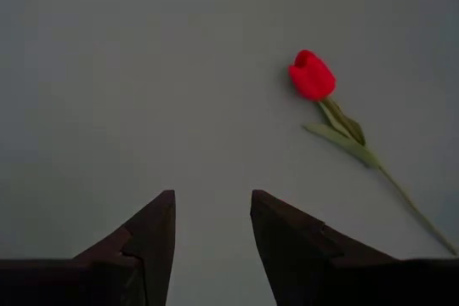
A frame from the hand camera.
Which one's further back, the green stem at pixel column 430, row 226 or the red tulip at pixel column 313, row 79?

the green stem

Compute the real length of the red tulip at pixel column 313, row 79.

around 0.044 metres

